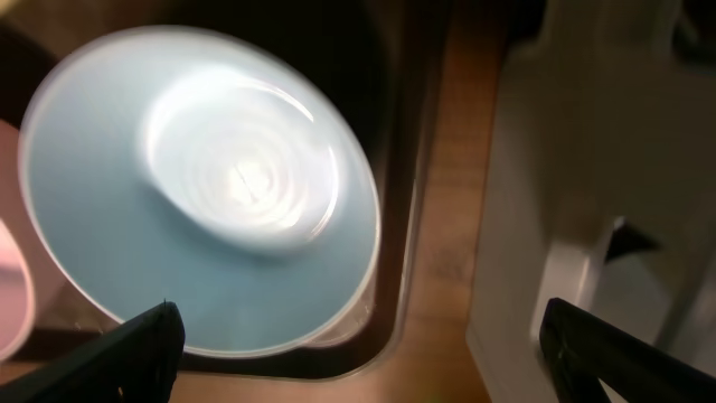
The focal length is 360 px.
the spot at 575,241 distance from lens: 4.1 in
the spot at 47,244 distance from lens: 4.9 in
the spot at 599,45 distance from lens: 3.5 in
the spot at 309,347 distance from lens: 8.1 in
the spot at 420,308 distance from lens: 7.7 in
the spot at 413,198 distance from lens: 6.6 in
